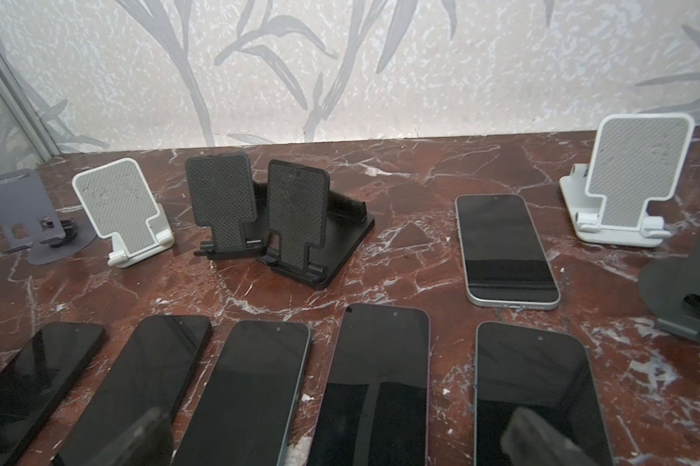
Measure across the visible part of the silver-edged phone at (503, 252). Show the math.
Real size ≈ 7.4 cm
Edge pixels: (462, 258), (541, 247)
Apparent size = √((541 − 462)² + (258 − 247)²) = 80 px
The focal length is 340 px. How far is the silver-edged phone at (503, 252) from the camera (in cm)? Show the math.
Distance from the camera = focal length × real size ÷ apparent size = 340 × 7.4 ÷ 80 = 31.4 cm
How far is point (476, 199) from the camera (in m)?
0.381
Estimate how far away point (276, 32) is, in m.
0.541
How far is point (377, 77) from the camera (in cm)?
54.8
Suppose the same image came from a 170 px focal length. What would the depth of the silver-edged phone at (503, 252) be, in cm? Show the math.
Distance from the camera = focal length × real size ÷ apparent size = 170 × 7.4 ÷ 80 = 15.7 cm
